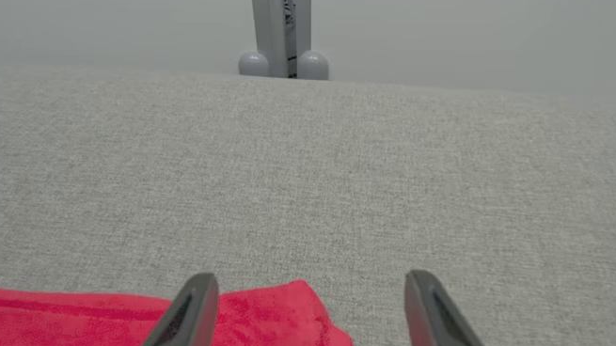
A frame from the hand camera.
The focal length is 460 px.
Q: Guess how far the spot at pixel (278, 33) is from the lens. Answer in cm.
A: 55.4 cm.
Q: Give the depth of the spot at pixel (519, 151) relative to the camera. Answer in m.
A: 0.237 m.
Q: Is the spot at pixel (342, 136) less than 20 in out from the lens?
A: Yes.
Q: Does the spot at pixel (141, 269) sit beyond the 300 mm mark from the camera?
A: No.
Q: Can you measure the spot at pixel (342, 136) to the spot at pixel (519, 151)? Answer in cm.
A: 9.0 cm.
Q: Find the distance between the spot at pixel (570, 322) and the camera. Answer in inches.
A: 6.4 in.
